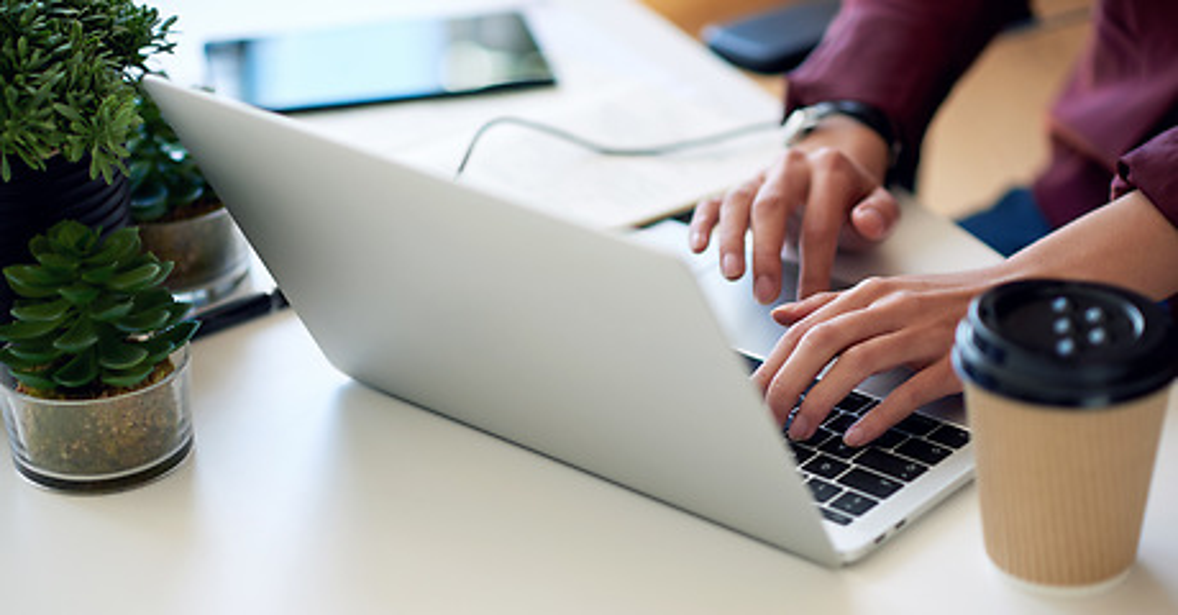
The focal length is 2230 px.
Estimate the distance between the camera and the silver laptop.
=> 0.92 meters.
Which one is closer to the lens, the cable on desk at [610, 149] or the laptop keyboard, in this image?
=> The laptop keyboard.
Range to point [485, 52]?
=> 1.39 meters.
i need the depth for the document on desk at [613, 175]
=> 1.23 meters.
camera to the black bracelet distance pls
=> 1.25 meters.
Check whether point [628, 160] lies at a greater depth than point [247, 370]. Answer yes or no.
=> Yes.
